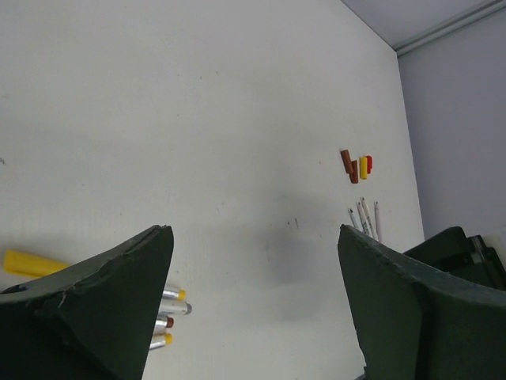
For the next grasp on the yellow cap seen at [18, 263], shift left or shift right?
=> Left
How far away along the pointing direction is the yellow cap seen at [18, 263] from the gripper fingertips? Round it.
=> 1 centimeter
